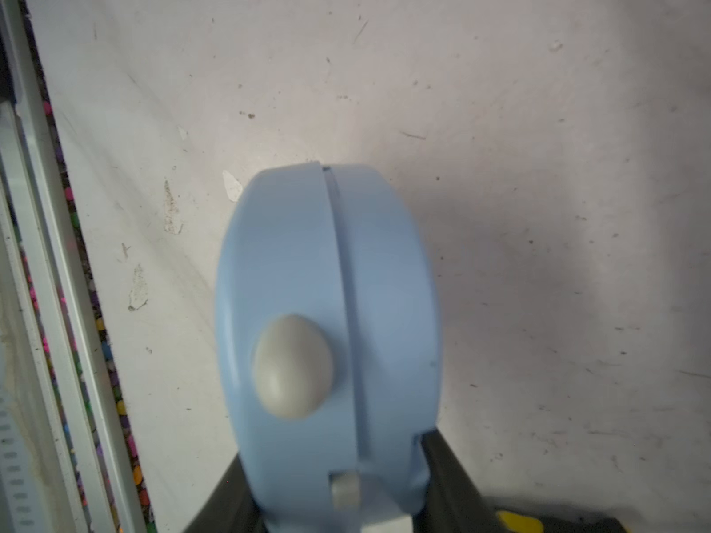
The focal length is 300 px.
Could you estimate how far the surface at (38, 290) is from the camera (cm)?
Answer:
22.0
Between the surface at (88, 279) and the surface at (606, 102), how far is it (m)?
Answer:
0.326
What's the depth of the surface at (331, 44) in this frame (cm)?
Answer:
15.2
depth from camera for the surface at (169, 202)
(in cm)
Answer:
18.3
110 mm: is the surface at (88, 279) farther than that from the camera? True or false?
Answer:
true
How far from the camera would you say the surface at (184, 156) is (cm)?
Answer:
17.7
